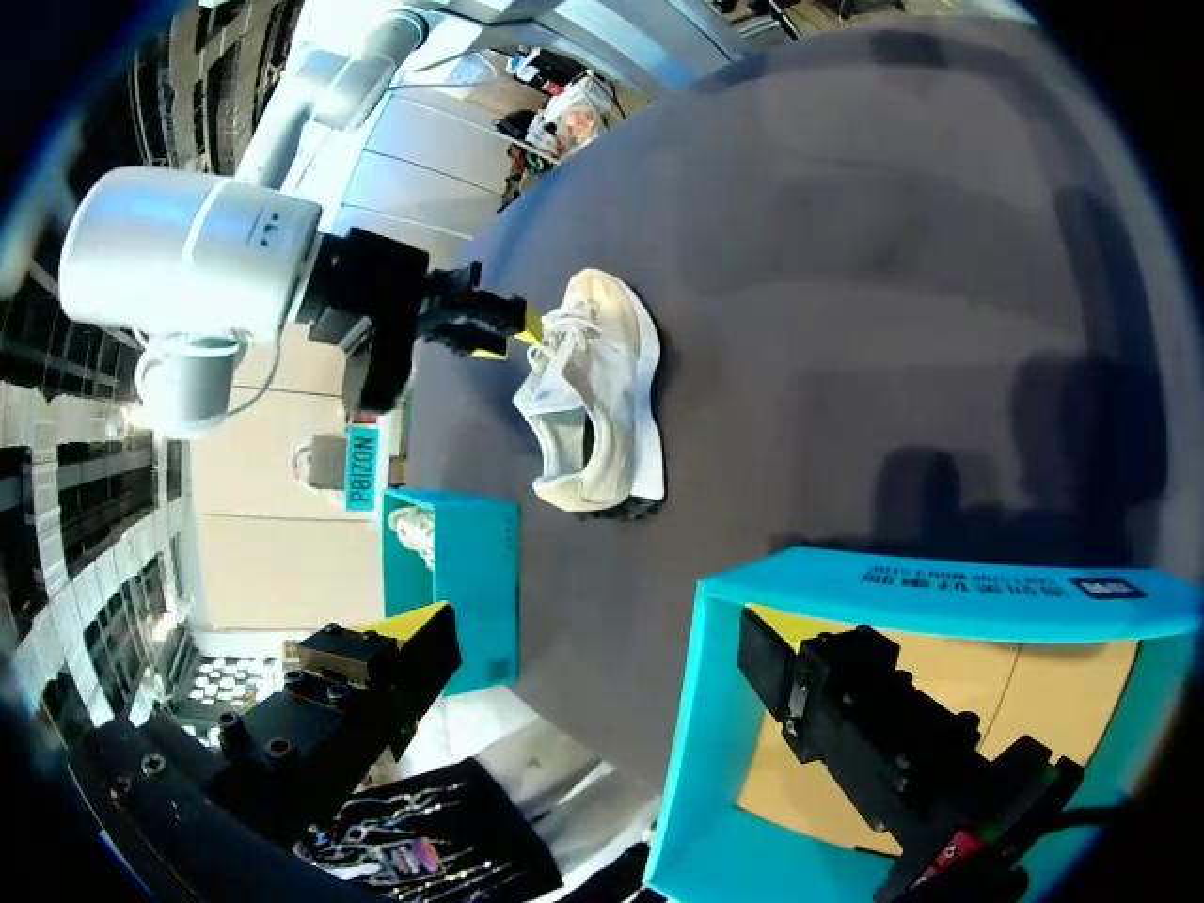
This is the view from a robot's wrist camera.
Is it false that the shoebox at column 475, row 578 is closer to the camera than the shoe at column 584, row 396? yes
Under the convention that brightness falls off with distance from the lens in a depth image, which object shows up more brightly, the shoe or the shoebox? the shoe
